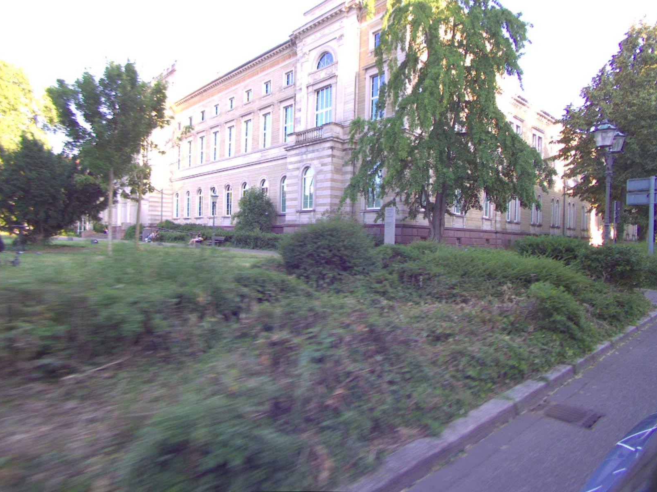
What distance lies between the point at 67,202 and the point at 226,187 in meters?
23.1

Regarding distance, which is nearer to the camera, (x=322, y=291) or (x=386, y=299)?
(x=386, y=299)

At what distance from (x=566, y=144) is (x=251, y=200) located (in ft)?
77.3

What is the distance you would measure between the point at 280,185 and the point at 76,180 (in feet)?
63.9

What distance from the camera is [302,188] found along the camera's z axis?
106 feet

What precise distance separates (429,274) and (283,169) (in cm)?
3003

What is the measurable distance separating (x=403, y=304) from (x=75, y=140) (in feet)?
45.2

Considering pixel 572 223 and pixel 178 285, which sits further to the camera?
pixel 572 223

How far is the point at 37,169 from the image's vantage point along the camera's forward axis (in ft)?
64.5

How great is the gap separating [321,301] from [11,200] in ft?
66.8

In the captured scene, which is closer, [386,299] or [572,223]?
[386,299]

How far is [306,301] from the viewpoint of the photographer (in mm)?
6519

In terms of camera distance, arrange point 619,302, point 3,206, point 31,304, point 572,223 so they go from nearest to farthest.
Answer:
point 31,304 < point 619,302 < point 3,206 < point 572,223

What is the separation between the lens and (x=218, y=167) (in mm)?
45204

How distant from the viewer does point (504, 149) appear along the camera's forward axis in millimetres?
17700

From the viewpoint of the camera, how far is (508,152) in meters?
17.7

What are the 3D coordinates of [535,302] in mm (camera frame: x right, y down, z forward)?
(2663, 705, 5455)

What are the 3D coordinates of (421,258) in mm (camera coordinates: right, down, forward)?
(2220, 294, 9936)

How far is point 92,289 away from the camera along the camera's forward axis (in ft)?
11.3

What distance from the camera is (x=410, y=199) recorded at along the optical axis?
23.5 metres

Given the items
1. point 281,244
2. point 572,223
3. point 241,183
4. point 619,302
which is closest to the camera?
point 619,302

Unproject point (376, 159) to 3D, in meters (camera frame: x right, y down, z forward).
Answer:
(2.50, -4.43, 21.74)

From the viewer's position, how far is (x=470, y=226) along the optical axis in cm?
3442
